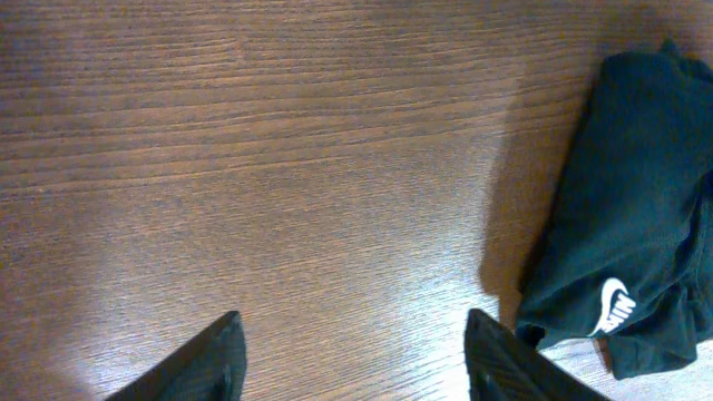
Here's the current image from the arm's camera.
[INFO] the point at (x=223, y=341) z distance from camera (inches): 3.1
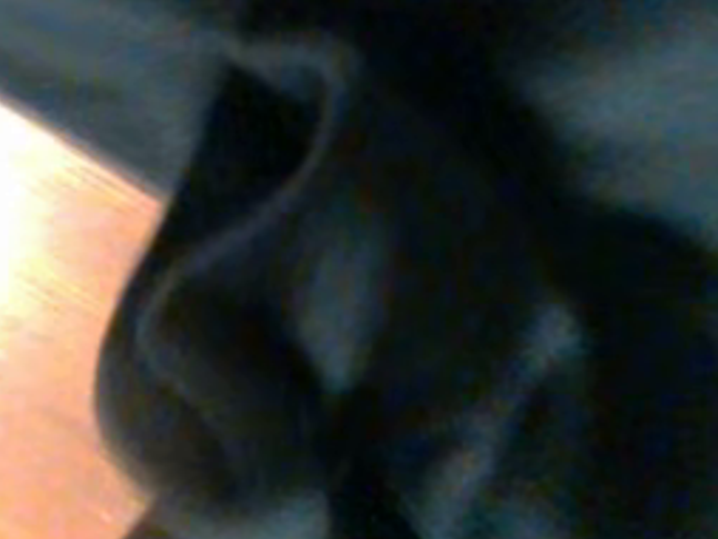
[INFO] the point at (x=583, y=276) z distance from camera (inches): 4.5
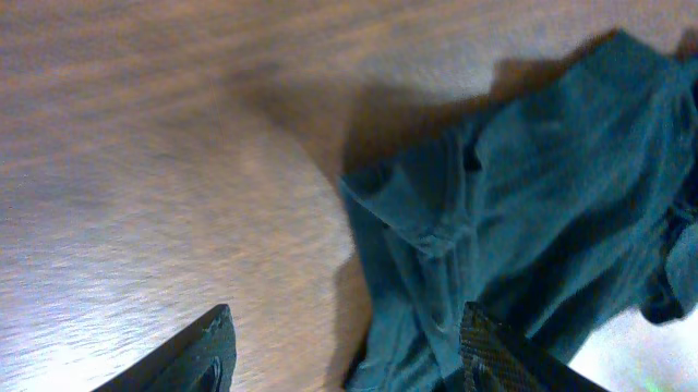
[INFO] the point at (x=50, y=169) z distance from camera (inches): 4.1
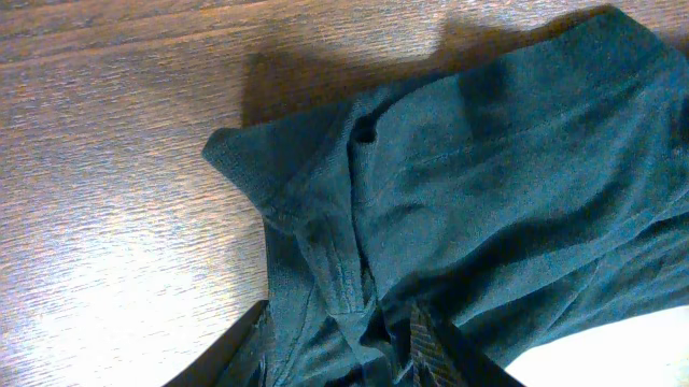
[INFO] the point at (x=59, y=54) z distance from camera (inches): 4.0
